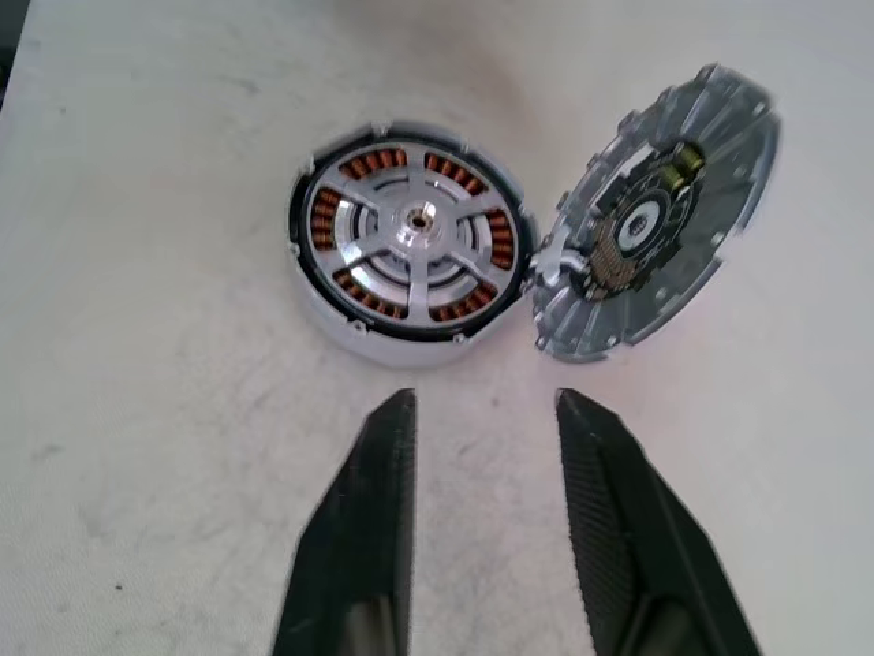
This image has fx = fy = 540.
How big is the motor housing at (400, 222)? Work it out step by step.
Actual span ≈ 8.9 cm
Endpoints: (356, 132), (465, 351)
Span in pixels = sqrt((465 - 356)^2 + (351 - 132)^2) = 245 px
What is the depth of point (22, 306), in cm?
17.1
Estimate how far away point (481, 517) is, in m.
0.18
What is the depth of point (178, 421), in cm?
16.8
